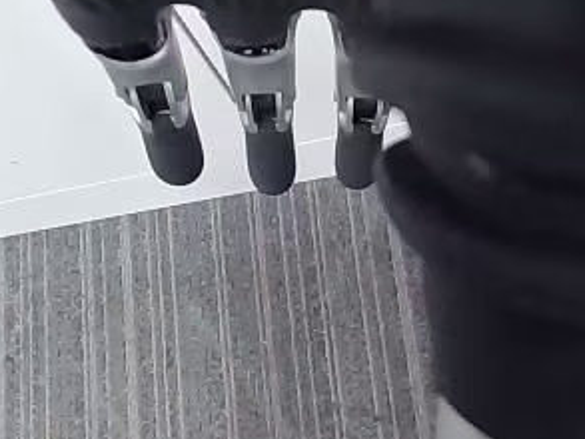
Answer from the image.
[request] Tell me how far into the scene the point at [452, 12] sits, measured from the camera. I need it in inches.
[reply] 2.4 inches, roughly.
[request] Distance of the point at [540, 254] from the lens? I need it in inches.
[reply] Depth: 2.4 inches.
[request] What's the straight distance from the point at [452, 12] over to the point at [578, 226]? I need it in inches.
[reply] My estimate is 1.0 inches.
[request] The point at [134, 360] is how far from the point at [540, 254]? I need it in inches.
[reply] Around 25.7 inches.
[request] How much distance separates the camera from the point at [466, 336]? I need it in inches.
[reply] It's roughly 2.7 inches from the lens.
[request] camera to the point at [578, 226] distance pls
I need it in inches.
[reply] That's 2.3 inches.
